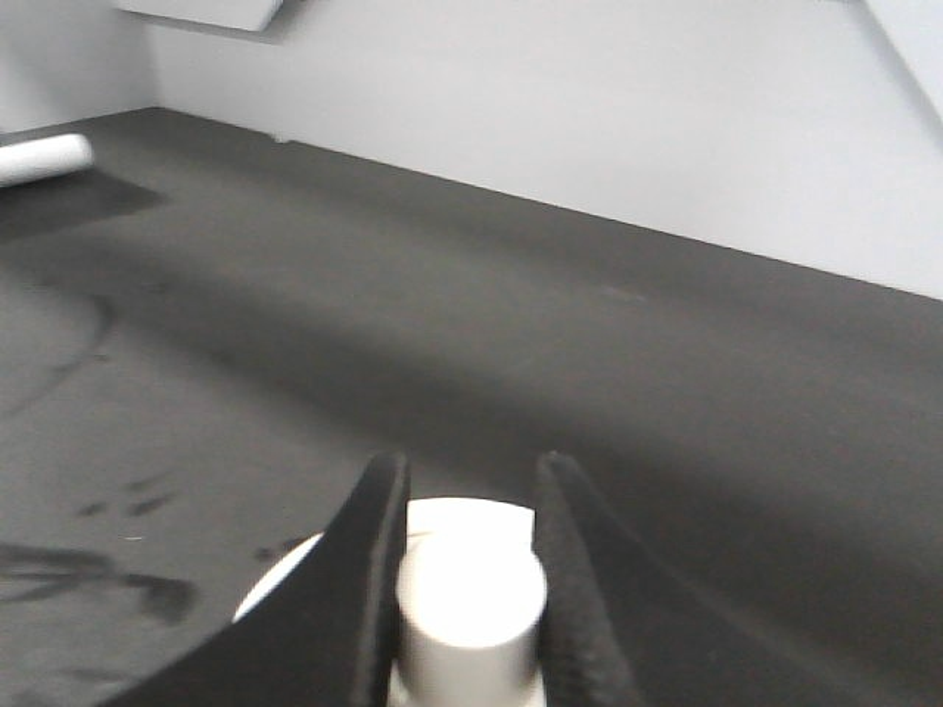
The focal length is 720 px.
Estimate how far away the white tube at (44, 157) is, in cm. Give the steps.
True size ~ 3.6 cm
Edges: (41, 140), (48, 176)
Apparent size = sqrt((48 - 41)**2 + (176 - 140)**2) = 37 px
Depth = focal length * true size / apparent size = 720 * 3.6 / 37 = 70.1 cm
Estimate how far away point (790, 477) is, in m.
0.412
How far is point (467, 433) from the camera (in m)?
0.430
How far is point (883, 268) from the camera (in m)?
0.649
